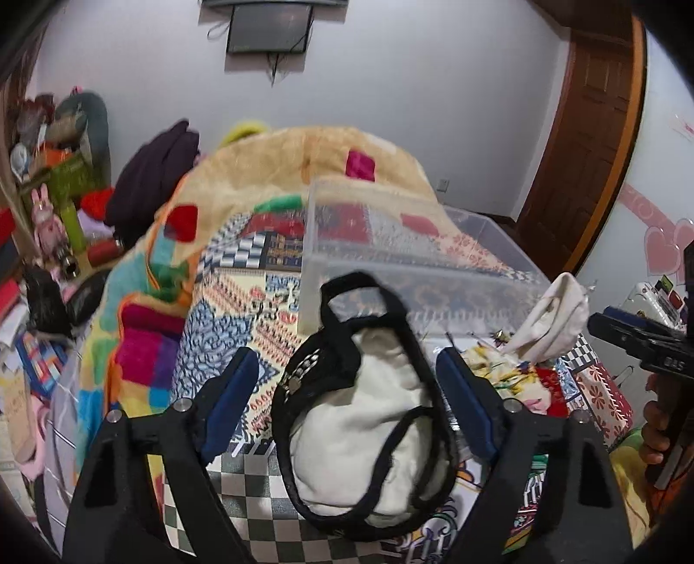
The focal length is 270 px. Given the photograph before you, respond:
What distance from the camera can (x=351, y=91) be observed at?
46.87 inches

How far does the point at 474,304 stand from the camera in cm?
22.3

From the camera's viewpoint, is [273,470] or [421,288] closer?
[273,470]

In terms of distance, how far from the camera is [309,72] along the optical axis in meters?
1.070

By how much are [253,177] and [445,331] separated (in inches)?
22.19

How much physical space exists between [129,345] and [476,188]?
217.1cm

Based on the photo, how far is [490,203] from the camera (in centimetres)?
193.3

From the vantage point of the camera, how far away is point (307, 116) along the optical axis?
1.245 meters

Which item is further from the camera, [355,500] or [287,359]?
[287,359]

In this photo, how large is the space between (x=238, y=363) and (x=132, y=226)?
2.349ft

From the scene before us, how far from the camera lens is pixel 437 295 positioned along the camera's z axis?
8.24 inches

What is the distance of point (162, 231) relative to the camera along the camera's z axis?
46.0 cm

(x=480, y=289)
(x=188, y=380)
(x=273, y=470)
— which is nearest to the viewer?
(x=273, y=470)

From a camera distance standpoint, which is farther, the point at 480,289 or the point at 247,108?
the point at 247,108

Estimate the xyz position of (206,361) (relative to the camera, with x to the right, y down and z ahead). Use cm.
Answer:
(-10.7, 6.2, 17.5)

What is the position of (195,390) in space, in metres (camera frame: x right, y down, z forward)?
(-0.106, 0.077, 0.154)

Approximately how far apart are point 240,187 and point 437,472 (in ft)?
2.126

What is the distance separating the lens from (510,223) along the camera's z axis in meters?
2.068

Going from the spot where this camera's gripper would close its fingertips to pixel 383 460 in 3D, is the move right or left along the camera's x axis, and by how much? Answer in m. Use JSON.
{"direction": "right", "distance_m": 0.018}

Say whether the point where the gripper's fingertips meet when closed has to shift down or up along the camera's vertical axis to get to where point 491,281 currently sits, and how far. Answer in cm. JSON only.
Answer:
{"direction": "up", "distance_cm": 3.4}

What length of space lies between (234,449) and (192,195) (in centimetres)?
57.0

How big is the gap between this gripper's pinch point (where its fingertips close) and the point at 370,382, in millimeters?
22

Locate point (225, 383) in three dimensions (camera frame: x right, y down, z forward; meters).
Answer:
(-0.042, 0.035, 0.080)

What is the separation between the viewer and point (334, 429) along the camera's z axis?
4.53 inches

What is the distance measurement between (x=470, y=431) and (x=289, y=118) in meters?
1.525

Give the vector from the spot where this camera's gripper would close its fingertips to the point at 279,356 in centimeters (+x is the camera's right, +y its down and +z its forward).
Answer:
(-5.2, 2.4, 6.5)

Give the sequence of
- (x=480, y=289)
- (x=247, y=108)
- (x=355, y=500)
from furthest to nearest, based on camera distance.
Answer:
(x=247, y=108) → (x=480, y=289) → (x=355, y=500)
